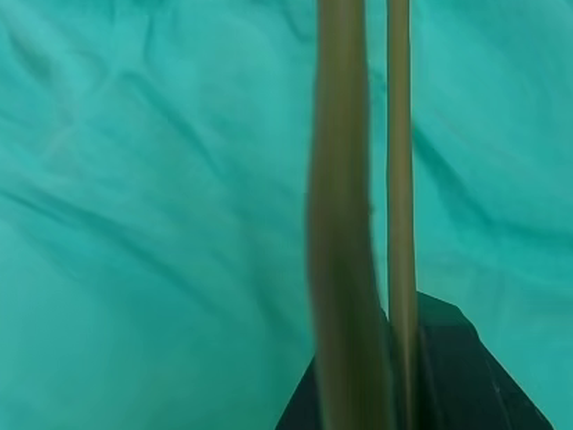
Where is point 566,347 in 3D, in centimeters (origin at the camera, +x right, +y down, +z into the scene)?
(7.4, 3.5, 13.4)

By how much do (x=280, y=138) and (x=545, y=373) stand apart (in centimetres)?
10.1

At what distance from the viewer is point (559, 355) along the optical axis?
5.24 inches

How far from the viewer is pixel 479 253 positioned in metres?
0.149

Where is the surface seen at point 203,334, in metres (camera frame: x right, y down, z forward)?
(-0.022, 0.032, 0.147)

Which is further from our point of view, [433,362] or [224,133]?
[224,133]

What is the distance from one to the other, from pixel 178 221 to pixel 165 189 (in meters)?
0.011

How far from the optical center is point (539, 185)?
14.9cm

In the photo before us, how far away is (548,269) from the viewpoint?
0.143m

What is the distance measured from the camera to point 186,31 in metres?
0.196

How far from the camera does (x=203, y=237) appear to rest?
15.8 centimetres

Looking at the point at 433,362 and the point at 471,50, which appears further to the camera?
the point at 471,50

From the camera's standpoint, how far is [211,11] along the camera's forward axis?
0.198 metres

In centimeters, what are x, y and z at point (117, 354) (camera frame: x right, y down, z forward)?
(-4.4, 3.7, 14.6)

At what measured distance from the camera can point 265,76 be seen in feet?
0.593

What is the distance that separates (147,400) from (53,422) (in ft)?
0.080

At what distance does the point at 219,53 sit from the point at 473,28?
0.083 m

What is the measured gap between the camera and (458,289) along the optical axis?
0.146m

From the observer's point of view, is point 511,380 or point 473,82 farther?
point 473,82

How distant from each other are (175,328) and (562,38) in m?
0.145

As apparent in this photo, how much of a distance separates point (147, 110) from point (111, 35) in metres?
0.039
